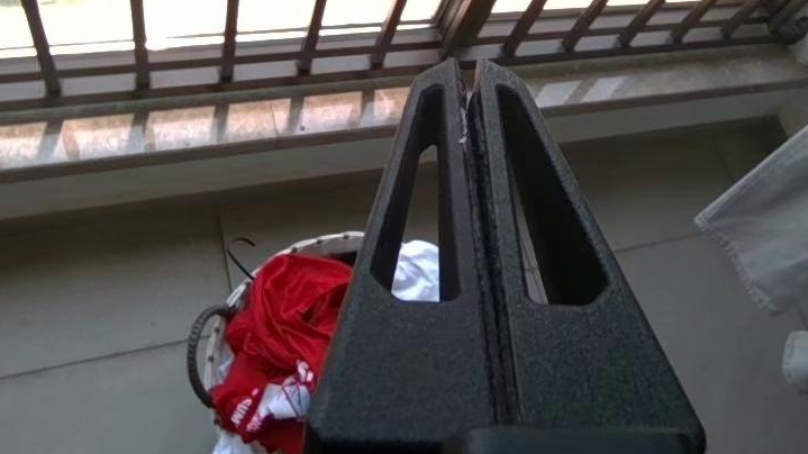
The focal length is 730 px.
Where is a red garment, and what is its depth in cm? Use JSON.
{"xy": [282, 328], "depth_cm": 96.4}
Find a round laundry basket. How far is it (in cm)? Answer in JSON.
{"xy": [202, 360], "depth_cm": 99.8}
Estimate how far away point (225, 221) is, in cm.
146.0
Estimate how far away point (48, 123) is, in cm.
116.8
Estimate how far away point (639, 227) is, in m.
1.644
